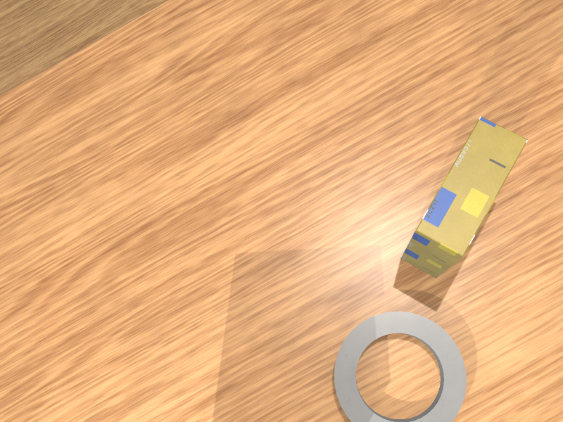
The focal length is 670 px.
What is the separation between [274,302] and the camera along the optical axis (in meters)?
0.63

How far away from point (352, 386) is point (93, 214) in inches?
11.90

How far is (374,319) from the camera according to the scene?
59.5cm

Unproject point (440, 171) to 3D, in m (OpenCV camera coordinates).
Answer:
(0.152, -0.037, 0.639)

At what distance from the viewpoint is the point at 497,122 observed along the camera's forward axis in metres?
0.64

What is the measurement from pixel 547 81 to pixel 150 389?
48.0 cm

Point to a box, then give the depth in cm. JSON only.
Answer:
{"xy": [464, 197], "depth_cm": 46.8}

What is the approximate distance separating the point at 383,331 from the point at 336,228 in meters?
0.11

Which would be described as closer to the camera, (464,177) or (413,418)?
(464,177)

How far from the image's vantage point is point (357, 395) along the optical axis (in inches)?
23.02

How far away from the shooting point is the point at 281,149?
2.166 ft

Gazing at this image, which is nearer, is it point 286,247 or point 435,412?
point 435,412

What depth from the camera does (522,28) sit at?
0.66 metres

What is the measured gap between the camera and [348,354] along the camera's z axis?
59.2cm

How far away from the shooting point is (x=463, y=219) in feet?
1.52

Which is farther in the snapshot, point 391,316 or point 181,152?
point 181,152

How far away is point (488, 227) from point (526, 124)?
107mm

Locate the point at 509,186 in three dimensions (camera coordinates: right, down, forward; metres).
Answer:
(0.215, -0.023, 0.629)
